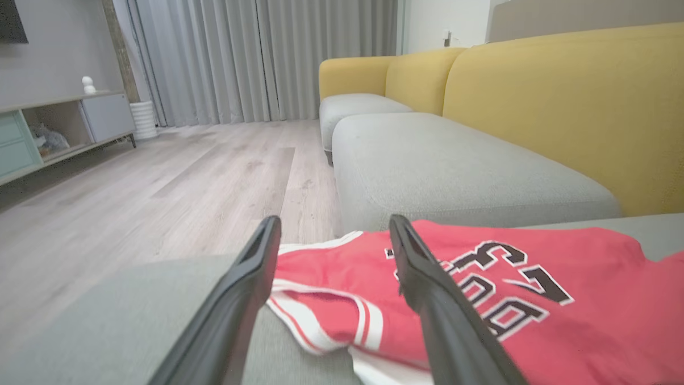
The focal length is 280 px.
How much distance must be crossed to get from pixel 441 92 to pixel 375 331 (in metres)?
1.588

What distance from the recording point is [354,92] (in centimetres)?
264.8

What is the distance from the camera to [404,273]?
0.087m

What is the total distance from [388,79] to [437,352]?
8.704 ft

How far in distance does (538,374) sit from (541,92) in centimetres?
92.1

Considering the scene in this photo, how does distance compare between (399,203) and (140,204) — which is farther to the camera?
(140,204)

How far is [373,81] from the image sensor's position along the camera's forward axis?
8.494 feet

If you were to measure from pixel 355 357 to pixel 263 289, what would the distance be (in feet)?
0.541

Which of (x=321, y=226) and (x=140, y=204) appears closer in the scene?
(x=321, y=226)

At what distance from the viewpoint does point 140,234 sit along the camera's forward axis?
109.2cm

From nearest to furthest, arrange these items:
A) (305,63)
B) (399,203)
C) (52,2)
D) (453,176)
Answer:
1. (399,203)
2. (453,176)
3. (52,2)
4. (305,63)

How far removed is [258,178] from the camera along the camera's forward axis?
1645mm

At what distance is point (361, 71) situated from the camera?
8.447 ft

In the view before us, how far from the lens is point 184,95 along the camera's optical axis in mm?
3258

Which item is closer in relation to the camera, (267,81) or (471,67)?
(471,67)

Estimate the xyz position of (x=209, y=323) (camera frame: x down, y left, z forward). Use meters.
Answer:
(0.030, 0.030, 0.061)

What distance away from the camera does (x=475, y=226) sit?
1.759ft

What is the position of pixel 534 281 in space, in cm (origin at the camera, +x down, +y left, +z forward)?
(8.5, -18.4, 26.3)

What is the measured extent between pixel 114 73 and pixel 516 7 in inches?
130.17

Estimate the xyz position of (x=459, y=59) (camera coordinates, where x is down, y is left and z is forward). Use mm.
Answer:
(-652, -573, 1383)

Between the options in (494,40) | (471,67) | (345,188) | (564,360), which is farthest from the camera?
(494,40)

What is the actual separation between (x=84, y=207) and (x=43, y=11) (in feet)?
5.738

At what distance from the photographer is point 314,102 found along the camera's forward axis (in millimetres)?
3465
